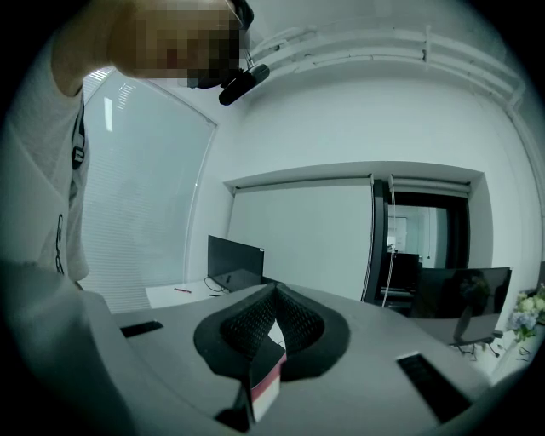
### What's the depth to point 377,135 in centimetres?
approx. 64 cm

### Say the depth of the walls at 341,111. (Unit: centimetres)
approx. 80 cm

### From where this photo was taken, how far away is point 173,118 in centimetres?
approx. 83 cm

### What's the depth of point 186,119 in this frame in centimetres?
approx. 94 cm

### I'd like the distance from the camera to point 256,101. (Unit: centimetres)
approx. 147 cm

